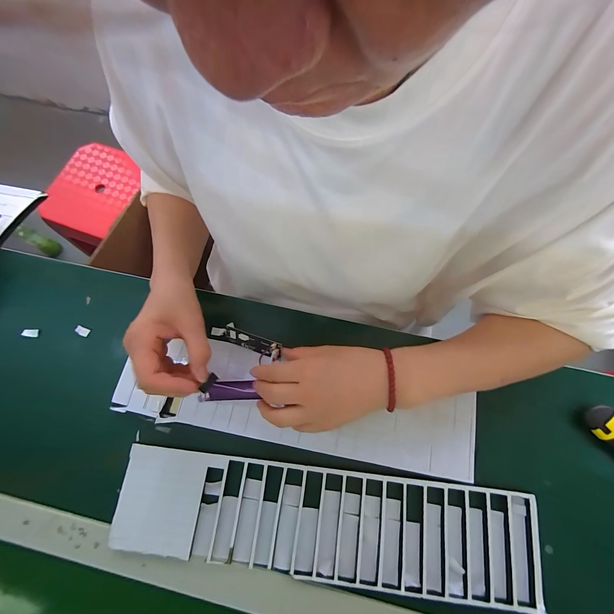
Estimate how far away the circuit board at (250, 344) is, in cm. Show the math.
Edge pixels: (211, 327), (281, 357)
True span ≈ 9.8 cm
Apparent span = √((281 − 211)² + (357 − 327)²) = 76 px
Focal length ≈ 280 px
Distance from the camera = focal length × true span / apparent span = 280 × 9.8 / 76 = 36.1 cm
